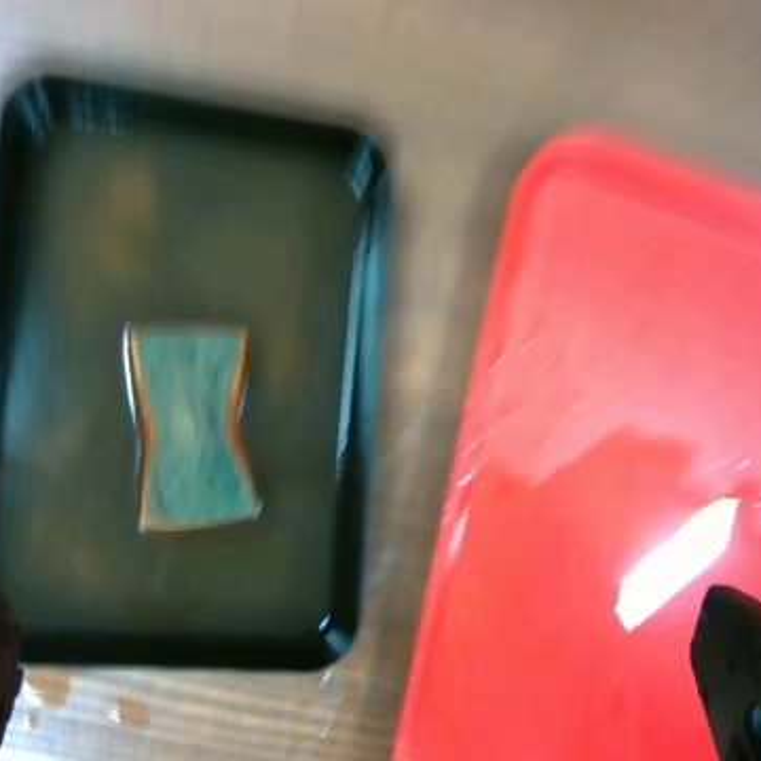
Would you say the red tray at [702, 377] is left or right of the gripper? Reply in plain English. From the hand's current position, the red tray at [702, 377] is to the right.
Would you say the black tray at [187, 212] is left or right of the gripper? Reply in plain English. From the hand's current position, the black tray at [187, 212] is to the left.
Along the approach direction, how far must the gripper still advance to reach the red tray at [702, 377]? Answer in millimetres. Reply in plain English. Along the tool axis, the red tray at [702, 377] sits beyond the tool tip by 302 mm.
How much farther forward along the approach axis is the black tray at [187, 212] than the fingertips? Answer in millimetres. Reply in plain English. Ignoring sideways offset, the black tray at [187, 212] is ahead of the fingertips along the approach axis by 282 mm.
